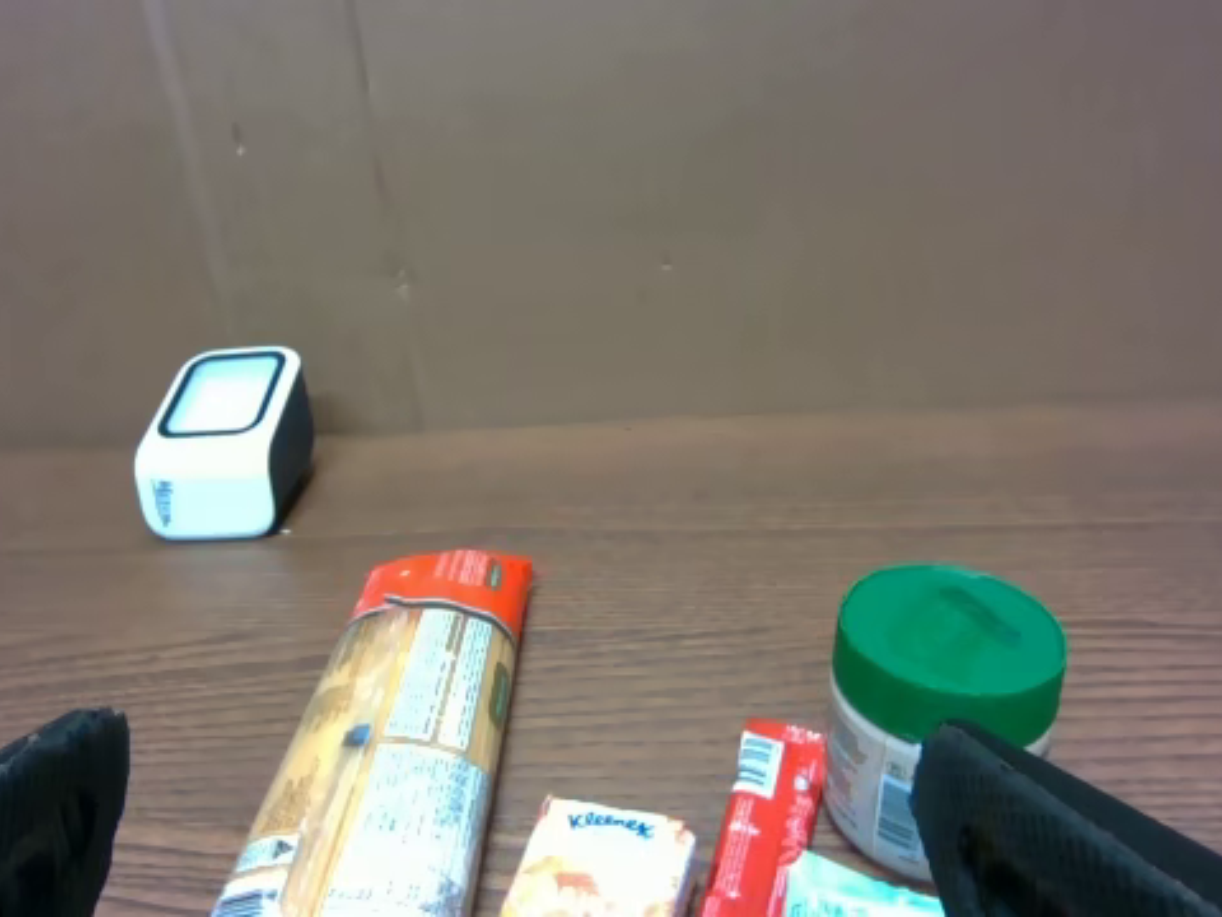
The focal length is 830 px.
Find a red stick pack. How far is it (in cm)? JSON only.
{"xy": [767, 831], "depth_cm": 28.3}
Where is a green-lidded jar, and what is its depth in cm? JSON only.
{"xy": [948, 650], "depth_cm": 24.9}
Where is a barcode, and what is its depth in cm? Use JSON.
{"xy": [762, 750], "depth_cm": 31.4}
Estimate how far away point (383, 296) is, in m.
0.617
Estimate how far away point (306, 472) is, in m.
0.606
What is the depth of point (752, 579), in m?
0.430
